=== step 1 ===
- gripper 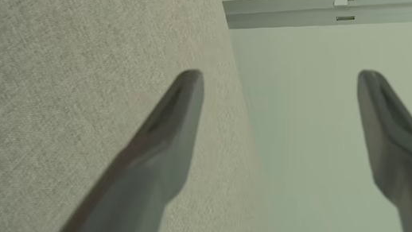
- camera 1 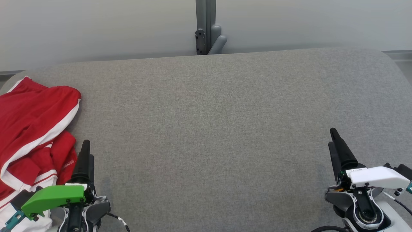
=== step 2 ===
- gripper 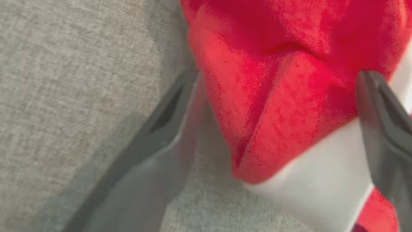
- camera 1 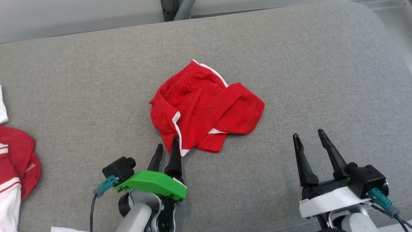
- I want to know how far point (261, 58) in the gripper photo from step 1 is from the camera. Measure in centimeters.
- around 74.8 cm
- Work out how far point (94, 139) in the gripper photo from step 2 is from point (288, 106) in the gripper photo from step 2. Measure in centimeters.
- around 5.5 cm
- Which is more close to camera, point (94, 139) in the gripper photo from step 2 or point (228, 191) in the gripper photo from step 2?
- point (94, 139) in the gripper photo from step 2
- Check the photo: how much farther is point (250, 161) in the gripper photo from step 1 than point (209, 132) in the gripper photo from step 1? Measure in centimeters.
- around 12.0 cm
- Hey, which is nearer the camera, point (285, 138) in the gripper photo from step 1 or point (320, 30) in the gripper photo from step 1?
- point (320, 30) in the gripper photo from step 1
